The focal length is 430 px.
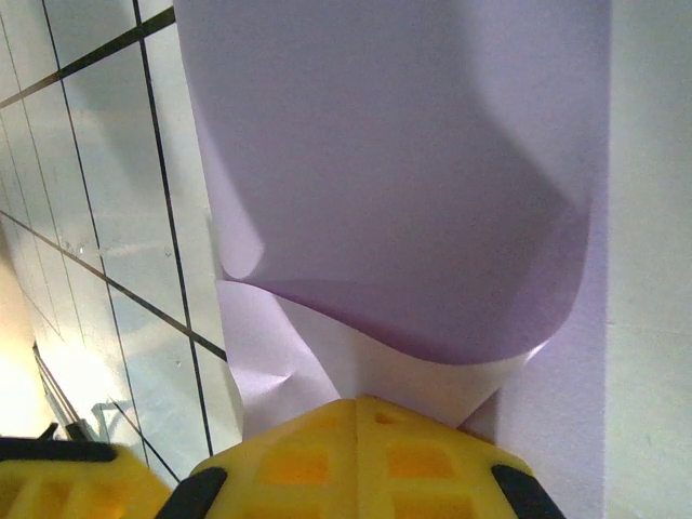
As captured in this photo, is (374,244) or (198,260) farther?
(198,260)

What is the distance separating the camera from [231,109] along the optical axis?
0.10 metres

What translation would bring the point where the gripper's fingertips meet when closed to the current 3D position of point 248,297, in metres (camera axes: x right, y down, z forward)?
(-0.028, -0.025, 0.021)

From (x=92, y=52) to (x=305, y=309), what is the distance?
140mm

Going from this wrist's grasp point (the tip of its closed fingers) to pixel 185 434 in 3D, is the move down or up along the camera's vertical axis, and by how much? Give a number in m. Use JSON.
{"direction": "down", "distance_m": 0.043}

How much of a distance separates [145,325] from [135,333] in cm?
2.0

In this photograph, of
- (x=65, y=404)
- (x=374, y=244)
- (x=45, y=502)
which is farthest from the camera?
(x=65, y=404)

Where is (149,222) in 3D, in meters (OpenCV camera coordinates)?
(-0.073, -0.016, 0.159)

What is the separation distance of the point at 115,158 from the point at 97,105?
0.02 meters

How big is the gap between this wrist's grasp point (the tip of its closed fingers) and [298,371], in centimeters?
2.0

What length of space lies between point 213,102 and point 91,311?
0.729ft

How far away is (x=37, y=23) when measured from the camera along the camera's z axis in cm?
20.2

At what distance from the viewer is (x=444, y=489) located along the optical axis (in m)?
0.06

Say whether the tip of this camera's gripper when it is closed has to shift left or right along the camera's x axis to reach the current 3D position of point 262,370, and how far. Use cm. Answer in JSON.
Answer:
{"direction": "left", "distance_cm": 2.5}

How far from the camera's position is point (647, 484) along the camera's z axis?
55 mm

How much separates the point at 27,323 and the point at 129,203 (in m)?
0.58

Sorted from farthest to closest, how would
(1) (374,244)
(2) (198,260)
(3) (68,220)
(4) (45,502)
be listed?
1. (3) (68,220)
2. (2) (198,260)
3. (4) (45,502)
4. (1) (374,244)

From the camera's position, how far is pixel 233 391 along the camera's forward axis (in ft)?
0.47

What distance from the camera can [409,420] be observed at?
7.8 cm

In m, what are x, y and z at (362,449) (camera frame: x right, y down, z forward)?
(0.003, 0.030, 0.068)

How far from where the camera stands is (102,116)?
169 mm

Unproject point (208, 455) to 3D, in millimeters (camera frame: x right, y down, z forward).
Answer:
(-57, 80, 177)

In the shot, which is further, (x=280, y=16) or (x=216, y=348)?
(x=216, y=348)

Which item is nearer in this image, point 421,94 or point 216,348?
point 421,94

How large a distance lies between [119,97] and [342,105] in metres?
0.11

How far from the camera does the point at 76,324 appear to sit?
0.32 m

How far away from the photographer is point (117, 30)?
0.455ft
